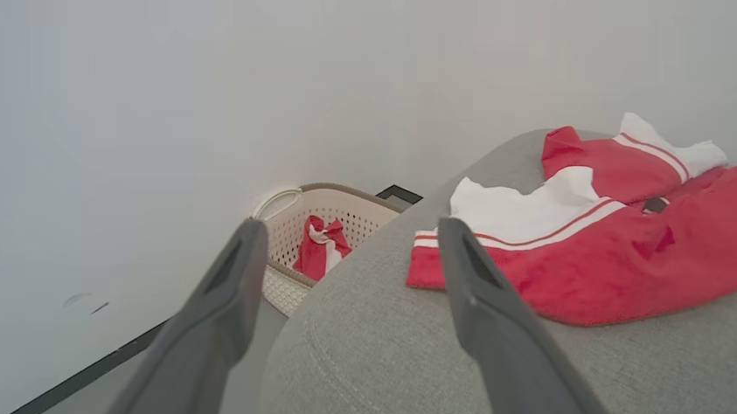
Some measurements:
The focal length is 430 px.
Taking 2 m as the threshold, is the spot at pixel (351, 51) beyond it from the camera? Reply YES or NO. NO
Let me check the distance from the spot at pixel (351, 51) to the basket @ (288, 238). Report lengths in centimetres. Straight line: 39.7 cm.
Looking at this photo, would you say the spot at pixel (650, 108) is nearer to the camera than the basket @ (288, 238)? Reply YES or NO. YES
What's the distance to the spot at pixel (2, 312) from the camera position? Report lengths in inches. That's 22.1 in.
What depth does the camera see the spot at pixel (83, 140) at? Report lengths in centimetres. I'd say 55.8 cm.
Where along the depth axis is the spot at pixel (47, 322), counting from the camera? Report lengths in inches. Close to 24.1 in.
